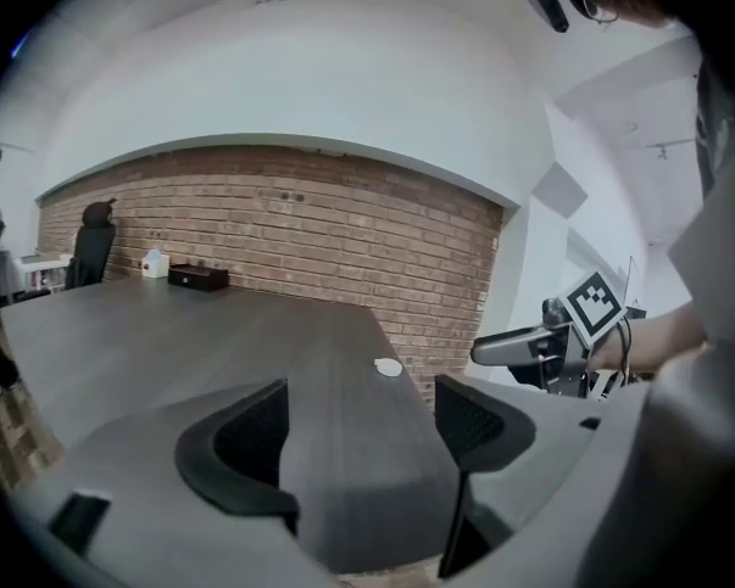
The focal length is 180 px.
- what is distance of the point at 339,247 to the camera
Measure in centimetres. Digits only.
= 80.6
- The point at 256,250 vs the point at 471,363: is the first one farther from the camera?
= no
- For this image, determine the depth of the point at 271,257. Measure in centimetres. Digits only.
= 76.6
